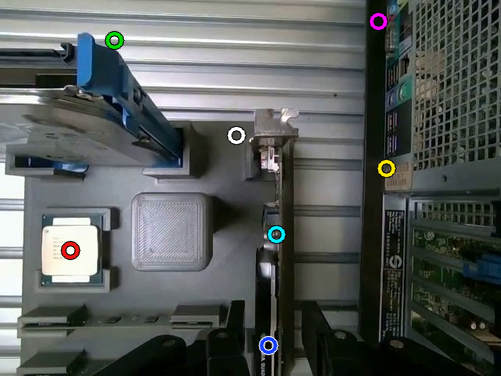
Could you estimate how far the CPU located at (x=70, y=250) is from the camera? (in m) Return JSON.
{"result_m": 0.233}
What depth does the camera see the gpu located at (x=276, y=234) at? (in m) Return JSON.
{"result_m": 0.179}
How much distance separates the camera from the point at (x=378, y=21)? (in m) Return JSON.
{"result_m": 0.244}
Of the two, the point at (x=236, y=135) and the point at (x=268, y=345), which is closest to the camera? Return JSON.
{"result": "point at (x=268, y=345)"}
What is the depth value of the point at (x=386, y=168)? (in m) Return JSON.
{"result_m": 0.236}
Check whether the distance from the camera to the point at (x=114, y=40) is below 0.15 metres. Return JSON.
{"result": false}
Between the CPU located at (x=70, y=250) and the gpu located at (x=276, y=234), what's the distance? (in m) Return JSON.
{"result_m": 0.163}
